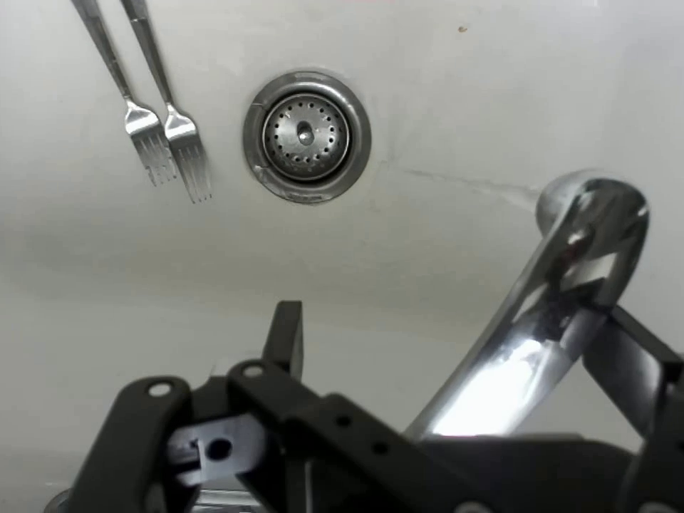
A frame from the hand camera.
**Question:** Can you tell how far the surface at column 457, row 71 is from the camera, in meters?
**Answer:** Close to 0.463 meters.

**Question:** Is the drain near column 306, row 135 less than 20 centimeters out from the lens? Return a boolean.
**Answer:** False

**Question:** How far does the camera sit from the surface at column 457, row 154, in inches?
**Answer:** It's 18.9 inches away.

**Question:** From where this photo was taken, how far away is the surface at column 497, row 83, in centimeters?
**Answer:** I'd say 46.8 centimeters.

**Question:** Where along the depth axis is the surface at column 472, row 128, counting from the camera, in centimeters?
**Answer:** The surface at column 472, row 128 sits about 47.6 centimeters away.

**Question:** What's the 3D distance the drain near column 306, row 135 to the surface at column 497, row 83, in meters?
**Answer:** Approximately 0.177 meters.

